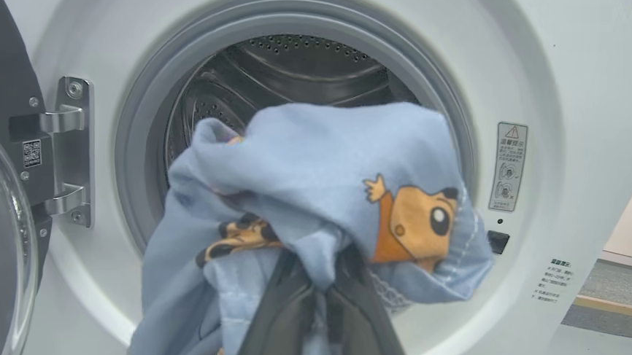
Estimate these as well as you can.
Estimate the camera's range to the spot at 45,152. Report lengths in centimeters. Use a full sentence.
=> The spot at 45,152 sits 28.8 centimeters from the camera.
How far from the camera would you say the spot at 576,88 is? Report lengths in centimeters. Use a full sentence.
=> In camera coordinates, the spot at 576,88 has a depth of 28.6 centimeters.
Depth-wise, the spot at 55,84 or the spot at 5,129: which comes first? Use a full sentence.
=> Comparing the spot at 55,84 with the spot at 5,129, the nearer to the camera is the spot at 5,129.
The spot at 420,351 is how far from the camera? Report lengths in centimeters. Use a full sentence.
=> The z-distance from the camera to the spot at 420,351 is 38.7 centimeters.
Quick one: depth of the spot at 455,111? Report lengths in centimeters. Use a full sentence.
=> Relative to the camera, the spot at 455,111 sits at a depth of 30.3 centimeters.
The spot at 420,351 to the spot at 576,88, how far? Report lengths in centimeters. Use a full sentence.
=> Taking depth into account, the spot at 420,351 and the spot at 576,88 are 30.3 centimeters apart.
